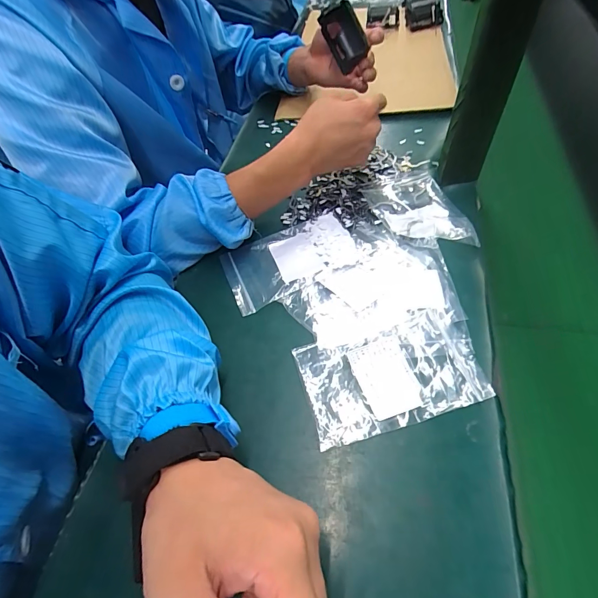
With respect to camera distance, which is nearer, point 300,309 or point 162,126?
point 300,309

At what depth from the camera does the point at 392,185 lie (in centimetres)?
46.6

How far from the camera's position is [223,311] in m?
0.395

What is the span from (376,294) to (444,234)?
116 mm

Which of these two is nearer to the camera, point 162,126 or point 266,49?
point 162,126

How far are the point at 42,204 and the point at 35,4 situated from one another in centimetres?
25.7

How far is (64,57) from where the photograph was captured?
38.0 cm

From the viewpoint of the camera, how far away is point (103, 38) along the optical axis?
0.452 m

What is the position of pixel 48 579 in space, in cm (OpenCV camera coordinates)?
(-18.3, 20.5, 26.9)

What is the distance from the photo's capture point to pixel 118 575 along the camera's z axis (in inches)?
10.69

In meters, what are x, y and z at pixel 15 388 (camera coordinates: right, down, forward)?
(-0.189, 0.059, 0.244)

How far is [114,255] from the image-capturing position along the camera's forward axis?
0.317 meters

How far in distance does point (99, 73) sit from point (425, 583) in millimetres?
583

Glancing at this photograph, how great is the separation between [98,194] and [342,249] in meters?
0.273

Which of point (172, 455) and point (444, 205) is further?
point (444, 205)

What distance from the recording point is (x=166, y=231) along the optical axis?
0.406 meters

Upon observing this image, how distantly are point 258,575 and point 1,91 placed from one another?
0.466m

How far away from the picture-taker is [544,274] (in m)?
0.559

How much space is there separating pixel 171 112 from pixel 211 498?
54.8cm

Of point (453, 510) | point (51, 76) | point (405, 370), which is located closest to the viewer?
point (453, 510)

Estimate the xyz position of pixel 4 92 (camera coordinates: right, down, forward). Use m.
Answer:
(-0.287, -0.201, 0.356)

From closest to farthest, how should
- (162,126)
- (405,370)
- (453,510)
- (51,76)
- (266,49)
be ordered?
(453,510), (405,370), (51,76), (162,126), (266,49)

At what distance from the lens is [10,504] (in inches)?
9.43
